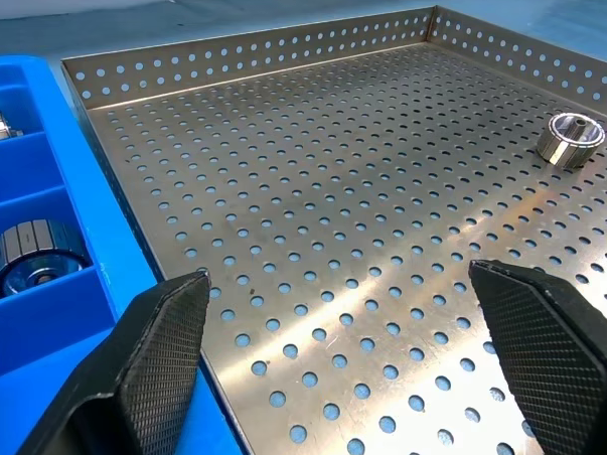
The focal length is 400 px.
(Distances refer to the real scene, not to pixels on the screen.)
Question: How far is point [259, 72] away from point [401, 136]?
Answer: 15.7cm

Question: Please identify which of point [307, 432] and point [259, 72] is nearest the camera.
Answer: Point [307, 432]

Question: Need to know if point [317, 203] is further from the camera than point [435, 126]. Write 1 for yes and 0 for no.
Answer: 0

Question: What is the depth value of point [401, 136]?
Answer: 31.1cm

